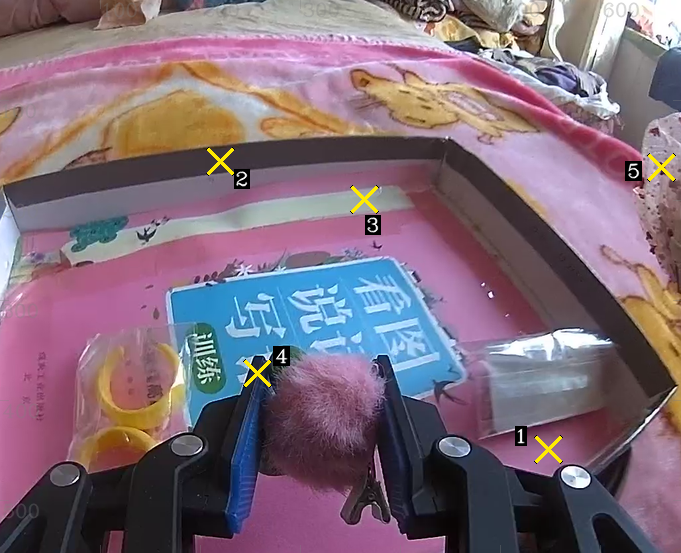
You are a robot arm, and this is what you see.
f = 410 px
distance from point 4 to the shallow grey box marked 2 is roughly 162 mm
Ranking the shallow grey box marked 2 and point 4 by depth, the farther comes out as the shallow grey box marked 2.
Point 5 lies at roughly 104 mm from the camera.
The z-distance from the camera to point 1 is 152 mm.
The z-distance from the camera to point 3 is 262 mm.
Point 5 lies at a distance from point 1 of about 124 mm.
